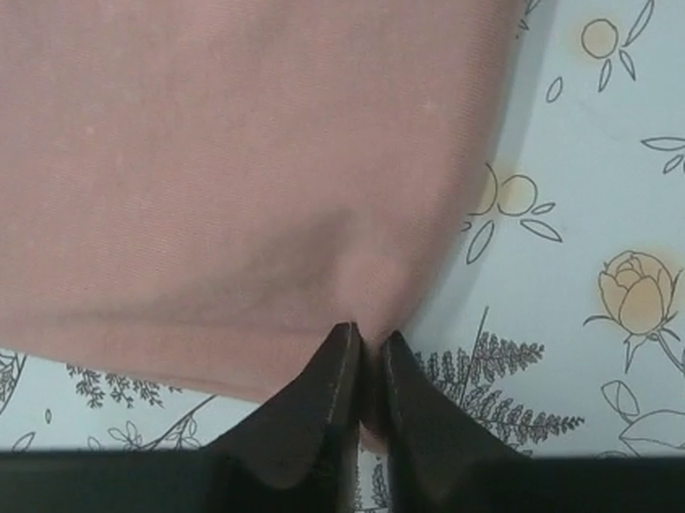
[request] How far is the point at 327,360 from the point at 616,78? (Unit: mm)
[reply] 89
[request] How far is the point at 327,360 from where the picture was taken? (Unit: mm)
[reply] 120
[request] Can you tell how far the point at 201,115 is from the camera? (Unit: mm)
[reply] 151
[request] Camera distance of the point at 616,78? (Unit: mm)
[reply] 139
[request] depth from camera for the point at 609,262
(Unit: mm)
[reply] 142
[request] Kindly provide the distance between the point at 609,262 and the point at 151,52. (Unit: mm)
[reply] 117
